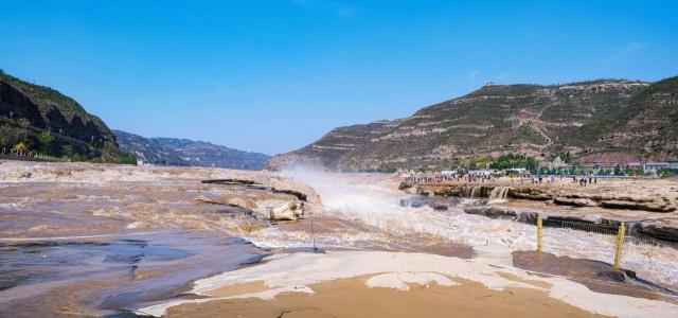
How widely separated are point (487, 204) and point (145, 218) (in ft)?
106

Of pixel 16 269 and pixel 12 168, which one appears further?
pixel 12 168

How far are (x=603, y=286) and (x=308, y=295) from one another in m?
6.55

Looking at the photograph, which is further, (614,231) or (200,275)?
(614,231)

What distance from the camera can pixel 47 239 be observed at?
43.7 feet

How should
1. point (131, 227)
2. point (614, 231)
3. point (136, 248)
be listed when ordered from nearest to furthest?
1. point (136, 248)
2. point (131, 227)
3. point (614, 231)

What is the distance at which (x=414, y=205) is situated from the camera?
46938mm

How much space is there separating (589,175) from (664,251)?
39.8m

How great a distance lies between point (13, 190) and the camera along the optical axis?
23297 mm

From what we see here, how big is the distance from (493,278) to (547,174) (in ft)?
212

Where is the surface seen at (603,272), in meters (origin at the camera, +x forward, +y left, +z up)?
(11.23, -6.54, -2.82)

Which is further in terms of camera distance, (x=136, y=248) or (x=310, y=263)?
(x=136, y=248)

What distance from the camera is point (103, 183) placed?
31.1 meters

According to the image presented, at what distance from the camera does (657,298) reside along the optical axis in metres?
9.12

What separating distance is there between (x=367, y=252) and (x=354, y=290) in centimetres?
416

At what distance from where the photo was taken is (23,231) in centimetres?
1402

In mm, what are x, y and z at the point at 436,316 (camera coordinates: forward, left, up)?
(6156, -1329, -2134)

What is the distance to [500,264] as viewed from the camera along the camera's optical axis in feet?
37.8

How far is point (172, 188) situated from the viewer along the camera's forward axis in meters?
29.6

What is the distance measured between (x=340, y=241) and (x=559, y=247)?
31.0ft

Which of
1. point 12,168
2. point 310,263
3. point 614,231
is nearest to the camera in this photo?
point 310,263

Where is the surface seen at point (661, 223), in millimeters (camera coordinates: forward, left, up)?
(23000, -16350, -3248)

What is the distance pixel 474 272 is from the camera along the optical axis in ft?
29.9
